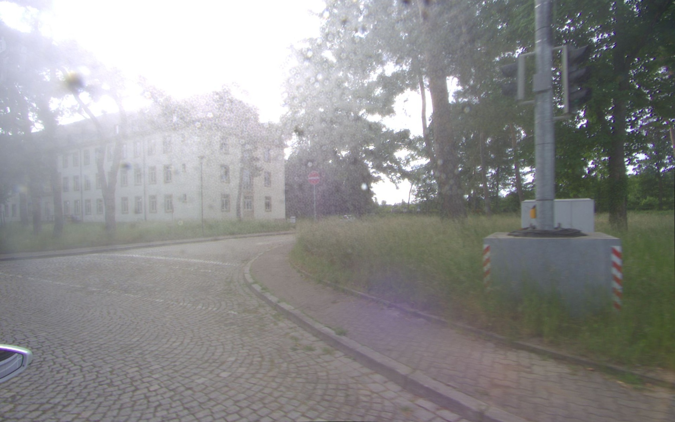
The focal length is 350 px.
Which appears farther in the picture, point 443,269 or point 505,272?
point 443,269

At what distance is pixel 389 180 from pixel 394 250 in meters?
13.7

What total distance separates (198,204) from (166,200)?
5777 mm

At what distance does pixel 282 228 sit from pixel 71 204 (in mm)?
41091

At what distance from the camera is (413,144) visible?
66.6 feet

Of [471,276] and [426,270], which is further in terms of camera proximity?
[426,270]

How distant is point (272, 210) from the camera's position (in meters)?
51.9

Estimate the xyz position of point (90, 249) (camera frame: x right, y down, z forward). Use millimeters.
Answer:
(-11656, 1454, 16254)

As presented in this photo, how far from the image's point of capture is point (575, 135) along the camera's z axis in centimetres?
1369

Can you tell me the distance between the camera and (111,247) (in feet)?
56.0

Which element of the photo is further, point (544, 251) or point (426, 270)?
point (426, 270)

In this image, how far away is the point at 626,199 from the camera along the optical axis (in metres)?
13.8

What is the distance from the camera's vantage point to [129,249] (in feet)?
56.0

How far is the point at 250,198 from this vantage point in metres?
47.8

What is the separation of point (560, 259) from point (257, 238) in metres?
20.6

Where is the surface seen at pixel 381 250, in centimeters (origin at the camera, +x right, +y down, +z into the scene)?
(90, 64, 701)

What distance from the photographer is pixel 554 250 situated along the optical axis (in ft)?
13.4

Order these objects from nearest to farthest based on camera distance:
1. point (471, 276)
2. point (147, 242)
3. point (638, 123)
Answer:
1. point (471, 276)
2. point (638, 123)
3. point (147, 242)

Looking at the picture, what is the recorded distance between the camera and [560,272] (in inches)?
158

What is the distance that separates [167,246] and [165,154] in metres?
29.3

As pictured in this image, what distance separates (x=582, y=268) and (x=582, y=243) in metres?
0.27

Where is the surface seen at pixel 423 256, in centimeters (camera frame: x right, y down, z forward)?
(161, 71, 653)

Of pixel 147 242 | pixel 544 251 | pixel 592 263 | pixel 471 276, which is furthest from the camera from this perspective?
pixel 147 242
